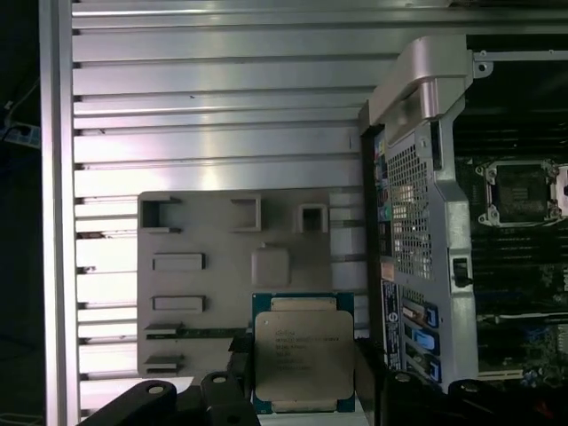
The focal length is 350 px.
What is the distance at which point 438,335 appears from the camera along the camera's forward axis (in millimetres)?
258

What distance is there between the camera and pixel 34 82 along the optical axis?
1.206 m

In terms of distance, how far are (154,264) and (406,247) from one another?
10.24 inches

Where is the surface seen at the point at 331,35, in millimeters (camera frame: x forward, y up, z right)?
(415, 217, 57)

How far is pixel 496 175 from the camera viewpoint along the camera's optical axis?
1.302 ft

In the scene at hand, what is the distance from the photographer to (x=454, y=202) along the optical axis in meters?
0.242

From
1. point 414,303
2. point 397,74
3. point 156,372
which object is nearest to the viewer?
point 397,74

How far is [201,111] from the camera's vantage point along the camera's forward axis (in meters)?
0.409

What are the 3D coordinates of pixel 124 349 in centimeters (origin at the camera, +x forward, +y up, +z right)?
(39.4, -14.9, -18.0)

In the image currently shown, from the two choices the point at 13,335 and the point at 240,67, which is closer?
the point at 240,67

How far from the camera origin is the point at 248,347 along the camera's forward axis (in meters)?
0.138

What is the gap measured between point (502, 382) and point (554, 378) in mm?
68

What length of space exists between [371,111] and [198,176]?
0.202 m

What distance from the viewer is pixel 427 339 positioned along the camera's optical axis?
26.9 centimetres

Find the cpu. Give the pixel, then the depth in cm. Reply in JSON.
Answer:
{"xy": [303, 358], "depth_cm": 14.5}

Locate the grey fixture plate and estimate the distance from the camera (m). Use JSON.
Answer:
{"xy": [222, 293], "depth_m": 0.394}

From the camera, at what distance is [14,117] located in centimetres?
118.2

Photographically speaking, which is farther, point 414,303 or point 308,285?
point 308,285

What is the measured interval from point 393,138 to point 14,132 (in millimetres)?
1324
